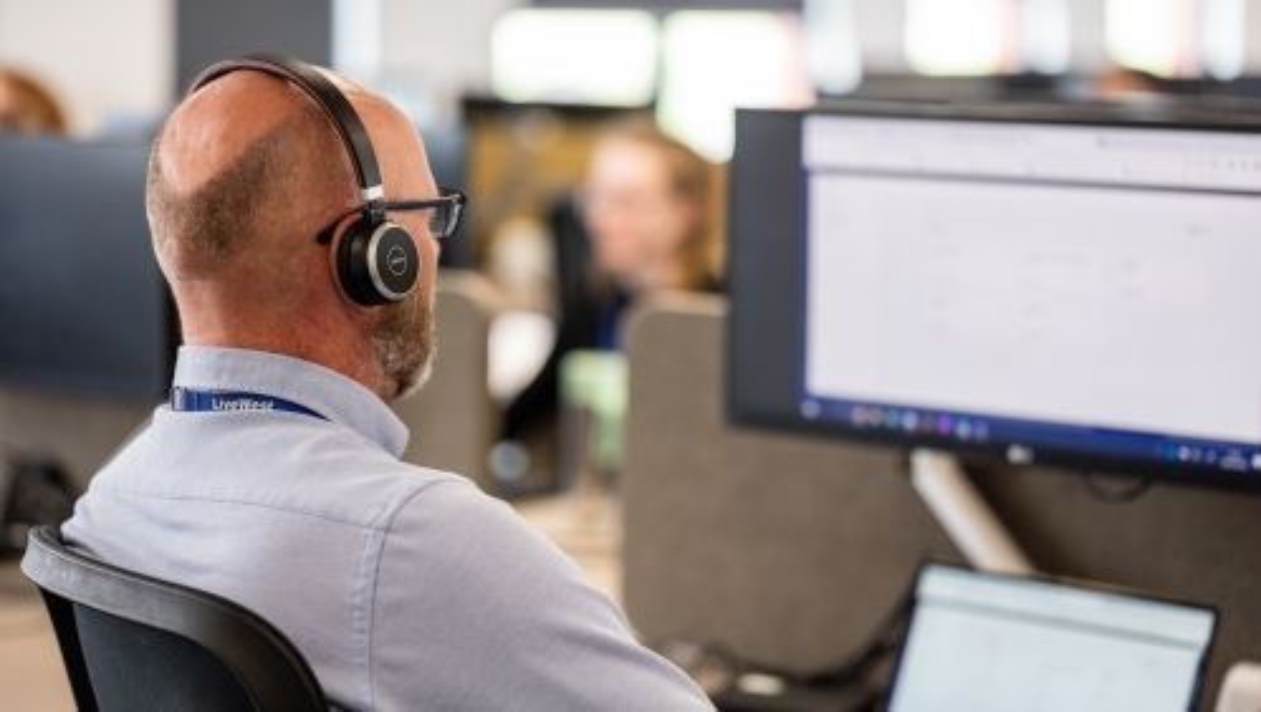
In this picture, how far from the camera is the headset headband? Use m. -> 1.72 metres
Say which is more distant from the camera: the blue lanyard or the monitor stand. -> the monitor stand
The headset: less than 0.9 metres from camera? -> no
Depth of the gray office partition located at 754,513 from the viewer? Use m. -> 2.52 metres
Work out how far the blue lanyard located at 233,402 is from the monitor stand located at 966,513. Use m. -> 0.81 metres
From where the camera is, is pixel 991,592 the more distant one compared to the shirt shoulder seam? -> yes
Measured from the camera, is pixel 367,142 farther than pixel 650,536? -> no
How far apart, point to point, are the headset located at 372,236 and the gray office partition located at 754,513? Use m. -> 0.89 metres
